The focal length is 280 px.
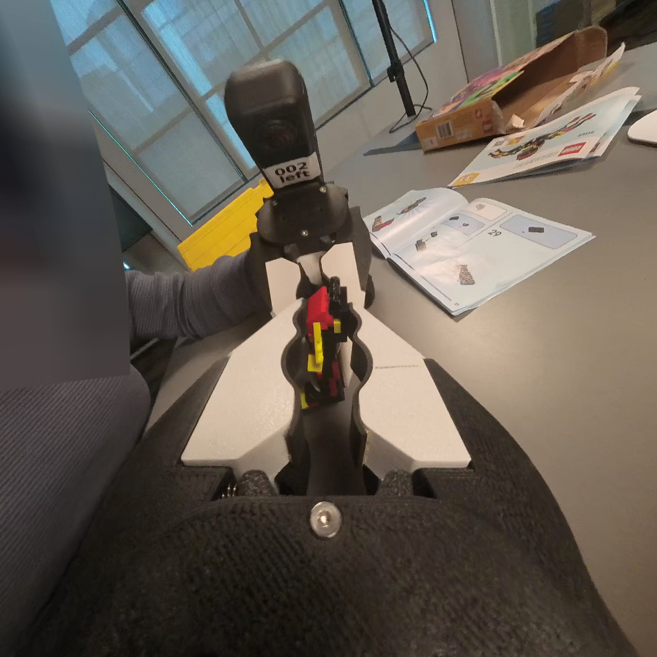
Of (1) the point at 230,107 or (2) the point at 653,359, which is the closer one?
(2) the point at 653,359

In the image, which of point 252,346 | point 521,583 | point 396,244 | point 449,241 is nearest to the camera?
point 521,583

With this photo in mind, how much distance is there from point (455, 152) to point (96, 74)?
124.93 inches

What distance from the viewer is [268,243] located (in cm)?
21.2

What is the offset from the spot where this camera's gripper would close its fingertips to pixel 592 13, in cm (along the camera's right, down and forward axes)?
(217.9, -259.2, 212.5)

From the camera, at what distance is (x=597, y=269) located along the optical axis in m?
0.17

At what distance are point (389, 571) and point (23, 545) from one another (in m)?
0.30

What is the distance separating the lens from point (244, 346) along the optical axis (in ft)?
0.33

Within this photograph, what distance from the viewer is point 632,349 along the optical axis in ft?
0.43

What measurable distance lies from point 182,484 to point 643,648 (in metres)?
0.14

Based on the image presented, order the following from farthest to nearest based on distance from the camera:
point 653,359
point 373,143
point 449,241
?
point 373,143, point 449,241, point 653,359

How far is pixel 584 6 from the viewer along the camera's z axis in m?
2.22

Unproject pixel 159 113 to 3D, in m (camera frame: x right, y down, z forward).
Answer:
(-1.452, -1.852, 2.370)

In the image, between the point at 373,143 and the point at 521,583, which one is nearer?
the point at 521,583

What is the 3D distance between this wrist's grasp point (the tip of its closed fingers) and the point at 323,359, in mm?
31

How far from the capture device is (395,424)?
2.83 inches

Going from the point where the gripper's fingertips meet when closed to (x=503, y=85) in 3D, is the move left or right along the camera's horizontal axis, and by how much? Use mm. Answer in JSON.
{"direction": "right", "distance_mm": 221}

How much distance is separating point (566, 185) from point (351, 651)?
12.77 inches

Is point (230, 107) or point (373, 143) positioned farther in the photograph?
point (373, 143)

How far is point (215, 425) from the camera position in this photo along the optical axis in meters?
0.07

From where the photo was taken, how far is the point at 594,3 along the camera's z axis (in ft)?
7.42

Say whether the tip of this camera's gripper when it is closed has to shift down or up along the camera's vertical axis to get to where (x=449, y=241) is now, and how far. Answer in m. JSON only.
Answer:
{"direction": "up", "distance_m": 0.066}

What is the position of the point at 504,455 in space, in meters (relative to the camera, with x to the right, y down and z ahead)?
(0.041, 0.030, 0.065)

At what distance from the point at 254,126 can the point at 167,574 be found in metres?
0.19

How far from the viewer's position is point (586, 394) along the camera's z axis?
0.13 m

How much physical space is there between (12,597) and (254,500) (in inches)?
11.46

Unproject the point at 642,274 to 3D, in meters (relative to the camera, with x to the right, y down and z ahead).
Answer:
(0.172, -0.029, 0.151)
